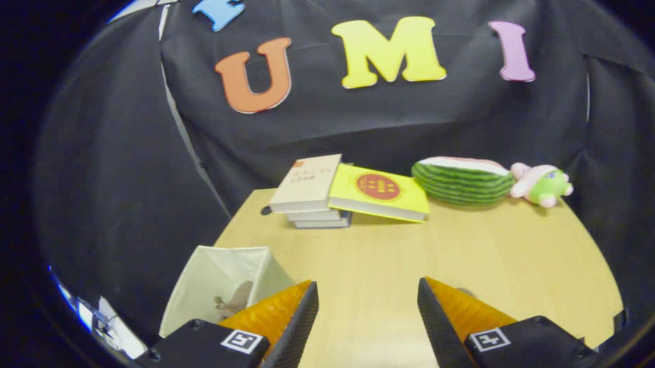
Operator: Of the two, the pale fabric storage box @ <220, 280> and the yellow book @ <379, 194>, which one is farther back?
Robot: the yellow book
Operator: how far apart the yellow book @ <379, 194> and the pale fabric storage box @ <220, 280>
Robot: roughly 476mm
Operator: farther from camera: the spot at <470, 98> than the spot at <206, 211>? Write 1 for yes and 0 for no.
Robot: 0
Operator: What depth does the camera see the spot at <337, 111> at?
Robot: roughly 752mm
